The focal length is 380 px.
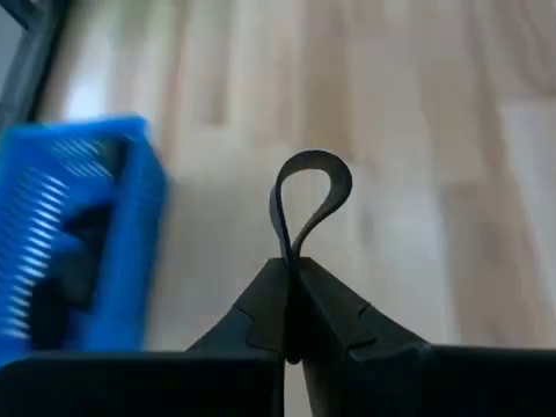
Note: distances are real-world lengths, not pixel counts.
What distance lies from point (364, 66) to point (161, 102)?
0.16m

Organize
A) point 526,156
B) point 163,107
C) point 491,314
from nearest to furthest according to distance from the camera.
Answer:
point 491,314 < point 526,156 < point 163,107

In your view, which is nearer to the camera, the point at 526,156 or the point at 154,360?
the point at 154,360

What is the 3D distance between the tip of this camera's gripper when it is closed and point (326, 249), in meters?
0.12

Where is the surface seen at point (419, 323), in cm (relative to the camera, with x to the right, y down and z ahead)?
(7.4, 6.1, 20.0)

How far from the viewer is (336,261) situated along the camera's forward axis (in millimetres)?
223

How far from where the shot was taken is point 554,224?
0.667 ft

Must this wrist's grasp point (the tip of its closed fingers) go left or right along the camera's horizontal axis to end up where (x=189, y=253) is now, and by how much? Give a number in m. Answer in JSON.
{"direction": "left", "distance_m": 0.063}

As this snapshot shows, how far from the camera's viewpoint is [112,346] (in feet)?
0.64

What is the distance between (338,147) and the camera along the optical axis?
0.25 m

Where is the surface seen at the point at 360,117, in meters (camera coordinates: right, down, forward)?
(0.055, -0.061, 0.254)

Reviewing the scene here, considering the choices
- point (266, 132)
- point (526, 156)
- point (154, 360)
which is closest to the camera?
point (154, 360)

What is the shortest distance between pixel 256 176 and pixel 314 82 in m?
0.08

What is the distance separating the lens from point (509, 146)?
0.22 meters

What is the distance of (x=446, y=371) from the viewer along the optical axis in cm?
3.6

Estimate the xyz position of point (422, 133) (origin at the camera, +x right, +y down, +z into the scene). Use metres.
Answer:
(0.090, -0.047, 0.240)

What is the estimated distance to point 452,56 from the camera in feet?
0.84

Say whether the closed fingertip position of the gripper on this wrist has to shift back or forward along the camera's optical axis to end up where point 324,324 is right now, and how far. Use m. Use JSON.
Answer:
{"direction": "back", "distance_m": 0.040}

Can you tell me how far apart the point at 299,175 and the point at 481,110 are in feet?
0.39

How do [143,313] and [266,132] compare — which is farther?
[266,132]

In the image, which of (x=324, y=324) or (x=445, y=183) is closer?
(x=324, y=324)

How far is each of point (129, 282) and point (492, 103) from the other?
0.799 feet

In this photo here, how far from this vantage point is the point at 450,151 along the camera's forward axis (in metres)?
0.23

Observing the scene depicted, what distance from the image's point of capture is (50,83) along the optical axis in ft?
1.14

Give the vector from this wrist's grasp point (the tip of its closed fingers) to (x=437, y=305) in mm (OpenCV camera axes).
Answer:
(80, 31, 92)

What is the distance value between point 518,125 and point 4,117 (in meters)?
0.40

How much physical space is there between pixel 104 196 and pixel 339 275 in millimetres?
176
